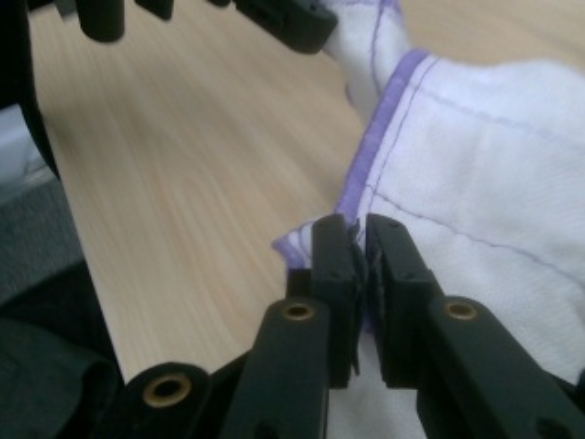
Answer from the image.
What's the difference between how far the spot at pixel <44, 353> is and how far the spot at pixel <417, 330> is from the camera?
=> About 19.6 cm.
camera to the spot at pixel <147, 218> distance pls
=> About 22.6 cm.
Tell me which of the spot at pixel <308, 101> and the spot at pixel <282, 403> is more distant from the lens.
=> The spot at pixel <308, 101>.
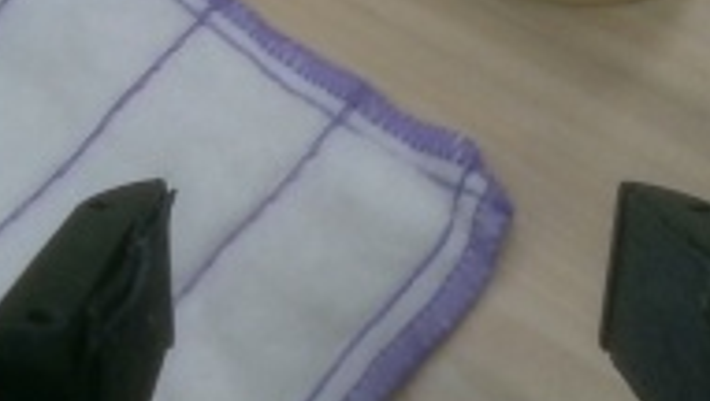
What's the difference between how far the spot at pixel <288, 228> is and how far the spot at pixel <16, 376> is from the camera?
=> About 9.9 cm.
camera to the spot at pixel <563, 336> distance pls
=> About 15.1 cm.
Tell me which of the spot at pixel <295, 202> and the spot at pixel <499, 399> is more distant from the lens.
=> The spot at pixel <295, 202>.
